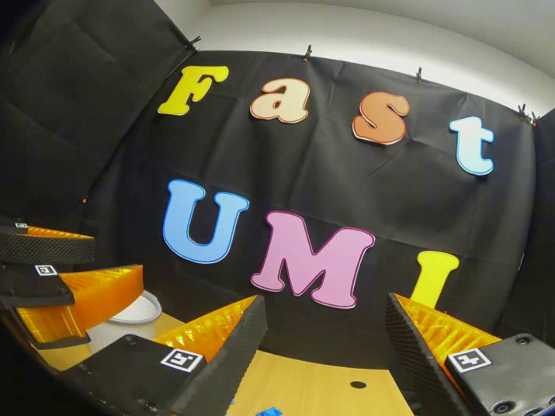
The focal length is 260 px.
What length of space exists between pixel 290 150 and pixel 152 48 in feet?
2.517

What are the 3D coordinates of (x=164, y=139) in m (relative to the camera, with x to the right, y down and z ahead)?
(-0.392, -0.261, 0.788)

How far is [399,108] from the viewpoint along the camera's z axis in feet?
2.150

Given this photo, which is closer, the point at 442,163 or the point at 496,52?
the point at 442,163

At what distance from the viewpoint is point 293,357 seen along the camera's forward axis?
0.688 m

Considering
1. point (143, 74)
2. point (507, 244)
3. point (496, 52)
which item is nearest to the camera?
point (507, 244)

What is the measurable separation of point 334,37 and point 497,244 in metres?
1.571

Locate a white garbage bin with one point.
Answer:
[133, 317]

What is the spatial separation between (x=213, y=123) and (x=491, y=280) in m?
1.068

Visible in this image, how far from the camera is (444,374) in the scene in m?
0.051

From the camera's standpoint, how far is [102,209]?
29.31 inches

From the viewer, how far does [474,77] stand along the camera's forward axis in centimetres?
111.2

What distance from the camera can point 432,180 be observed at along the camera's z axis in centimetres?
61.4

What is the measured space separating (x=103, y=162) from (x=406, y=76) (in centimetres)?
107.4

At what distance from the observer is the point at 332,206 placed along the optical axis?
0.681m

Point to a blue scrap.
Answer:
(269, 414)

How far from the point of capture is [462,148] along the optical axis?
598 mm

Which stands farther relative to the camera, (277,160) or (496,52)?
(496,52)

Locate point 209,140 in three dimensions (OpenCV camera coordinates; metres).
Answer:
(-0.236, -0.257, 0.817)
